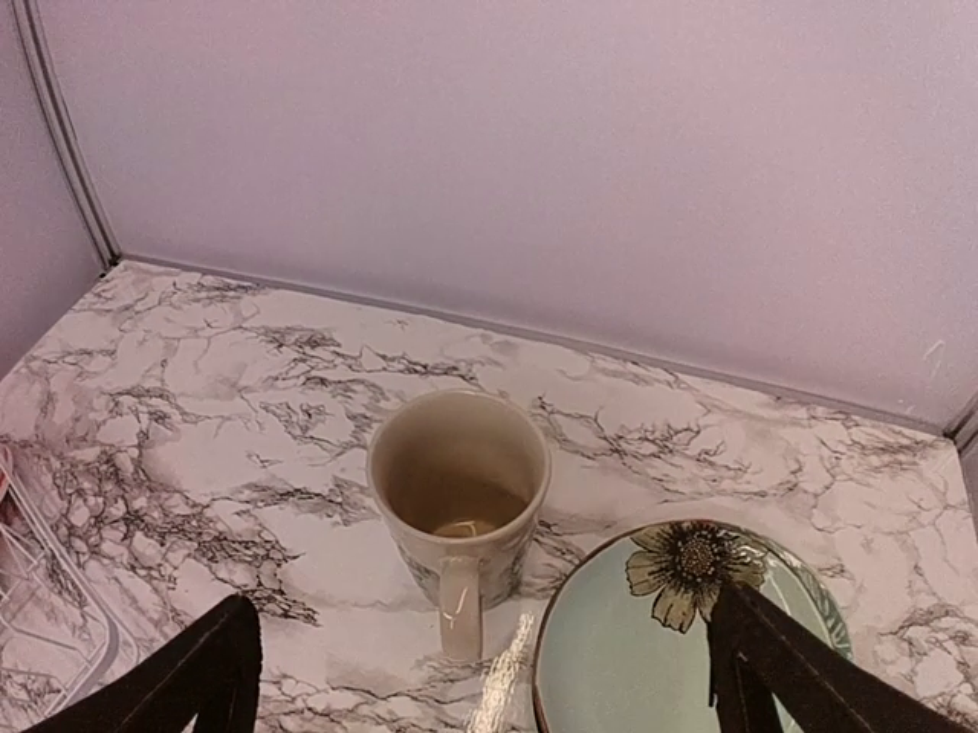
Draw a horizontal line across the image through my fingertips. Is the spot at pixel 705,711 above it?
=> no
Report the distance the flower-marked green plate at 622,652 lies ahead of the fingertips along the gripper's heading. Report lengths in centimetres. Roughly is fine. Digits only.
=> 11
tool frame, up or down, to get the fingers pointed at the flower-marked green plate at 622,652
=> down
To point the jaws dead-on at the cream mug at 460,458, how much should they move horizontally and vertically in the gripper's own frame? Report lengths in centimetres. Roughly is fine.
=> left by 1, down by 10
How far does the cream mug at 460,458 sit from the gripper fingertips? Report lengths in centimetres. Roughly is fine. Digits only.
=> 21
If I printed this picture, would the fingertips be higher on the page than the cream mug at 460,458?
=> no
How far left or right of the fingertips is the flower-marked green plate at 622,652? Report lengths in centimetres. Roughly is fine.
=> right by 9
